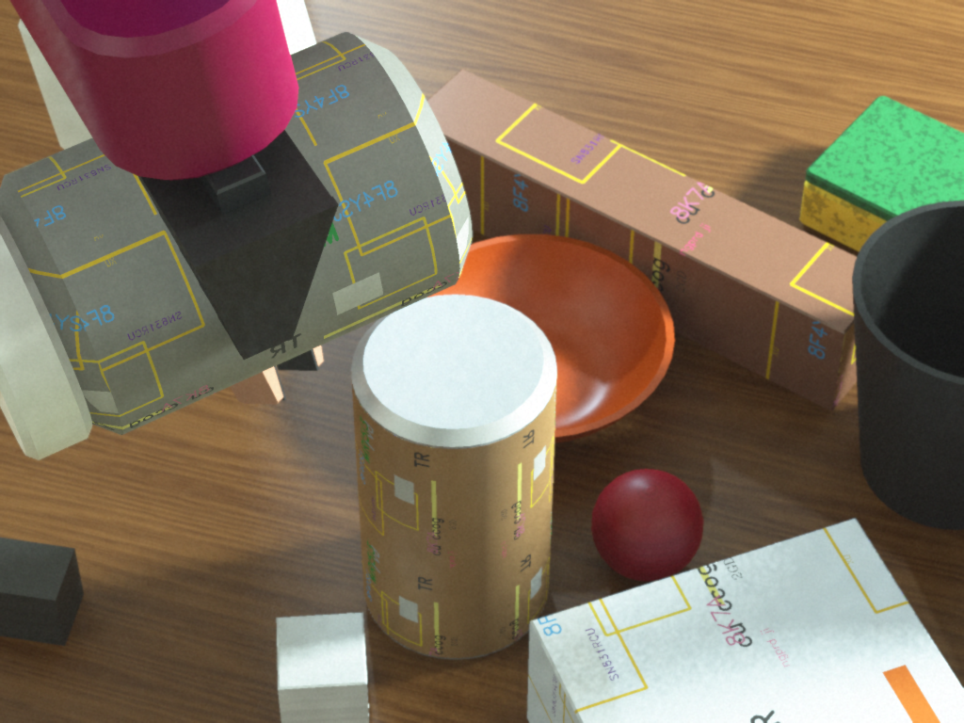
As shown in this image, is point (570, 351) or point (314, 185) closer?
point (314, 185)

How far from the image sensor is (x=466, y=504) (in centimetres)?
77.6

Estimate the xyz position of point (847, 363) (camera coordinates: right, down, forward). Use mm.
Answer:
(138, 1, 909)

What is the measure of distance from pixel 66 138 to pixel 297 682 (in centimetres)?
20.6

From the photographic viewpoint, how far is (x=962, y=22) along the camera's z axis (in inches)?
42.38

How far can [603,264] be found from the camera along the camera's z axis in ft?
3.08

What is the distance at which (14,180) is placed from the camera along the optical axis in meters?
0.50

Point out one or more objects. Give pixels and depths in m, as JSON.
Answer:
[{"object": "ball", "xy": [647, 524], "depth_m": 0.839}, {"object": "can", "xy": [455, 473], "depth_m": 0.764}]

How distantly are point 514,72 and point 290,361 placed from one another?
0.32 m

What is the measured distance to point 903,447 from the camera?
853 mm

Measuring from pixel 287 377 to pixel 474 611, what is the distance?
0.16 m

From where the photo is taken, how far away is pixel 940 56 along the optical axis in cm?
106.0

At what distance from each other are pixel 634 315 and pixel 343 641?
194 millimetres

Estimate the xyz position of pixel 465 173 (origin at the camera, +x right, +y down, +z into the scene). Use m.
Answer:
(-0.007, -0.075, 0.966)

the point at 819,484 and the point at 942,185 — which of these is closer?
the point at 819,484

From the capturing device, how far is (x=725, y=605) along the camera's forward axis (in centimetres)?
78.9

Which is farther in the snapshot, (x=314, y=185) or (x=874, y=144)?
(x=874, y=144)

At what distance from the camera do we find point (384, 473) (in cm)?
77.7
